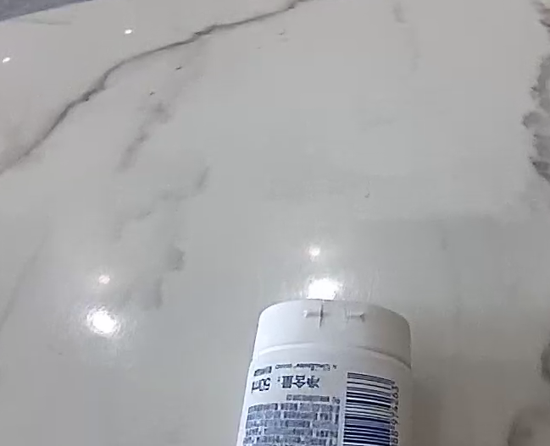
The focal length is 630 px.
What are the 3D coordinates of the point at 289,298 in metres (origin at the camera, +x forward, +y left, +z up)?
(0.205, -0.005, -0.024)

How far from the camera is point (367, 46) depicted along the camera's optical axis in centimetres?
31.5

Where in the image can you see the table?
(232, 151)

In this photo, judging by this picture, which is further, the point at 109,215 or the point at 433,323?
the point at 109,215

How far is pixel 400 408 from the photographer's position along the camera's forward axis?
148mm

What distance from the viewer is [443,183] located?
24.0 centimetres

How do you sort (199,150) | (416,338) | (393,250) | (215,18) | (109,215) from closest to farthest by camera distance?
(416,338) < (393,250) < (109,215) < (199,150) < (215,18)

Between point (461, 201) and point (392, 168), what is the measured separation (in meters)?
0.031

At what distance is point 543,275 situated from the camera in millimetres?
206

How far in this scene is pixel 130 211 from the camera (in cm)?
23.8

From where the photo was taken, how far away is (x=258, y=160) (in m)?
0.254

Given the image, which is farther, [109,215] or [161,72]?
[161,72]

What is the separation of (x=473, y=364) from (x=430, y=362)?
1.4 centimetres

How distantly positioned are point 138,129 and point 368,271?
0.125 meters

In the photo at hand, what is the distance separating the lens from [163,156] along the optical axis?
10.24 inches

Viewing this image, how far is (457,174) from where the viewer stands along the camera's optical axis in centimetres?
24.4

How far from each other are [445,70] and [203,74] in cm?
11.7

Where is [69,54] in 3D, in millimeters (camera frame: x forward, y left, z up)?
(331, 113, 96)
